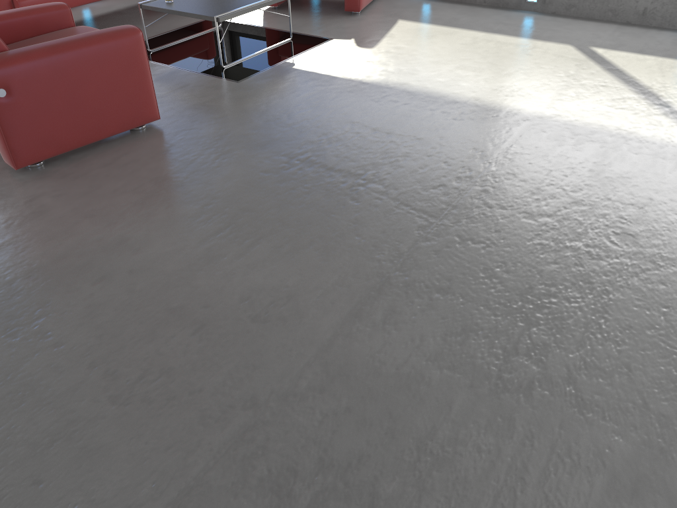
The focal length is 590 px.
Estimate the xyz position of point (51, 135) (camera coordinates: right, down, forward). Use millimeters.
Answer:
(-1759, -724, 3598)

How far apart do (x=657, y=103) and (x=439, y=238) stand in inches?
98.9

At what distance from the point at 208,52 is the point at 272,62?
0.70 meters

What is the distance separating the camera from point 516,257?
2814 millimetres

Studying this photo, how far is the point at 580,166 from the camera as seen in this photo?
11.7ft

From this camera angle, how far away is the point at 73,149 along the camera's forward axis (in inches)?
148

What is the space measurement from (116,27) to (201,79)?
1.18 m

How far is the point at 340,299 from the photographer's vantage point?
8.49ft

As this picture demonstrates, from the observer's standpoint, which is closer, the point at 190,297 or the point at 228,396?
the point at 228,396

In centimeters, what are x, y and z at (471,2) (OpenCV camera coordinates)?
(154, -292, 683)

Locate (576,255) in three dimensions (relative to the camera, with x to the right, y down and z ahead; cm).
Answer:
(114, 1, 282)

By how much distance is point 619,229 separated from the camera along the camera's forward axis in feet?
9.82

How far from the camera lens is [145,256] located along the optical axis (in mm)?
2867

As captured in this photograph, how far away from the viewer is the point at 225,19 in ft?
16.1

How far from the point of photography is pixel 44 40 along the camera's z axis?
4.11m

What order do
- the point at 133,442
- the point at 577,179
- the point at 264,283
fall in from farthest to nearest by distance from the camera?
the point at 577,179 > the point at 264,283 > the point at 133,442

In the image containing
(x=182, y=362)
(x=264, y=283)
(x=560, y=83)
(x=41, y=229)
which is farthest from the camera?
(x=560, y=83)

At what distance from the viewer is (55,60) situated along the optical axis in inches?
136

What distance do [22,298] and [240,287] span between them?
98 centimetres

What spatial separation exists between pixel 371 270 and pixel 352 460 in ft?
3.37

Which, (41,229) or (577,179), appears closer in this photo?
(41,229)

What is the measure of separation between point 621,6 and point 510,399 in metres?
5.45

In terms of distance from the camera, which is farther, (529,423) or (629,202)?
(629,202)
